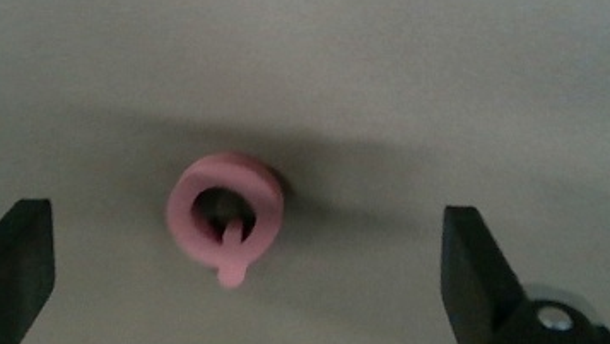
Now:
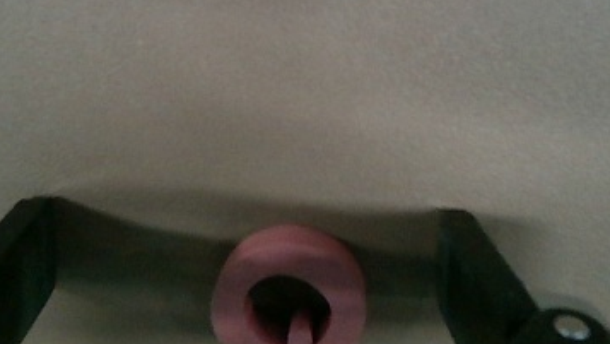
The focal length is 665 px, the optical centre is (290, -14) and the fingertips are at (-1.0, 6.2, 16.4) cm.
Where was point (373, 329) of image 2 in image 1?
[287, 230]
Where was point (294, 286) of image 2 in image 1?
[230, 196]
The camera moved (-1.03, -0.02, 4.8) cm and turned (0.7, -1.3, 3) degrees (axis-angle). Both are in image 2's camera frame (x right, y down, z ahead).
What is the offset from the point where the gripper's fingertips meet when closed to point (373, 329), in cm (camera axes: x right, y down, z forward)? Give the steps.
In image 1: (287, 230)
Lens distortion: small
Corrected for the turn = (287, 230) rotated by (-0.7, 1.3, -3) degrees = (315, 239)
Disparity in y = 239 - 329 = -90 px
Pixels from centre = 239 - (-14) = 253 px
Depth = (focal length × move down - pixels from centre × move ahead) / disparity = (665 × (-0.02) - 253 × 4.8) / (-90) = (-13.3 - 1214.4) / (-90) = -1227.7 / (-90) = 13.6 cm
Right of the camera = (x - centre x) × depth / focal length = (373 - 290) × 13.6 / 665 = 1.7 cm
Down from the camera = (y - centre y) × depth / focal length = (329 - (-14)) × 13.6 / 665 = 7.0 cm
From the fingertips = (right, down, depth) - fingertips = (1.7, 7.0, 13.6) - (-1.0, 6.2, 16.4) = (2.7, 0.8, -2.8) cm
Between the fingers? maybe
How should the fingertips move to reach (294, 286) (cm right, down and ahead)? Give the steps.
In image 1: (230, 196)
Lens distortion: small
Corrected for the turn = (230, 196) rotated by (-0.7, 1.3, -3) degrees = (256, 207)
Disparity in y = 207 - 286 = -79 px
Pixels from centre = 207 - (-14) = 221 px
Depth = (focal length × move down - pixels from centre × move ahead) / disparity = (665 × (-0.02) - 221 × 4.8) / (-79) = (-13.3 - 1060.8) / (-79) = -1074.1 / (-79) = 13.6 cm
Right of the camera = (x - centre x) × depth / focal length = (294 - 290) × 13.6 / 665 = 0.1 cm
Down from the camera = (y - centre y) × depth / focal length = (286 - (-14)) × 13.6 / 665 = 6.1 cm
From the fingertips = (right, down, depth) - fingertips = (0.1, 6.1, 13.6) - (-1.0, 6.2, 16.4) = (1.1, -0.1, -2.8) cm
Between the fingers? maybe
